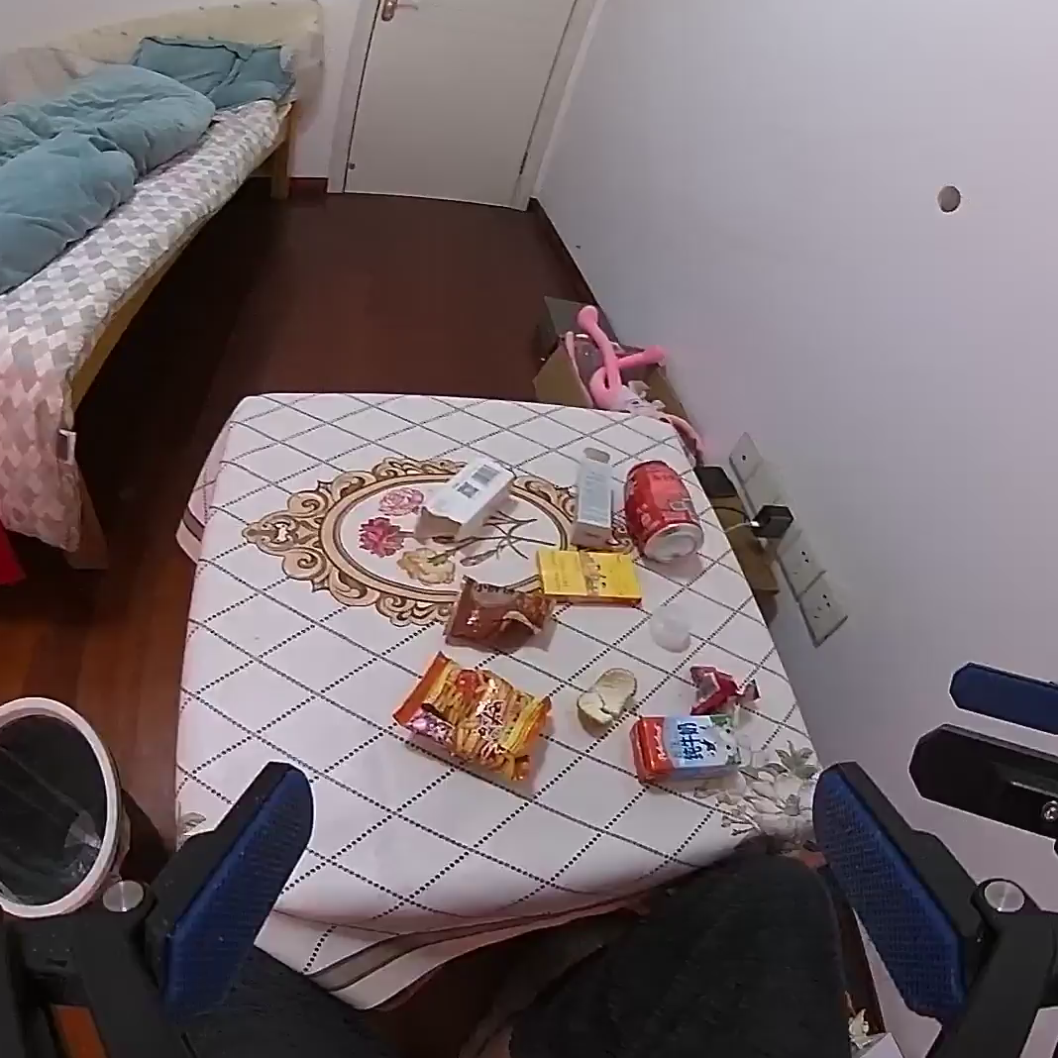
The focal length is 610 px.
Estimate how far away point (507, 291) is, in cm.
181.6
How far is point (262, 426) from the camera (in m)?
0.588
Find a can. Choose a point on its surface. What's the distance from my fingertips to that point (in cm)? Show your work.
Where the fingertips would meet: at (560, 747), depth ≈ 13.1 cm
Can: at (662, 518), depth ≈ 59.2 cm
Forward = object depth - fingertip depth = 59.2 - 13.1 = 46.1 cm
Right of the fingertips ≈ 10.0 cm
Down from the fingertips ≈ -10.5 cm
Straight-line distance = √(forward² + right² + down²) = √(46.1² + 10.0² + (-10.5)²) = 48.3 cm
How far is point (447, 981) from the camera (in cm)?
66.9
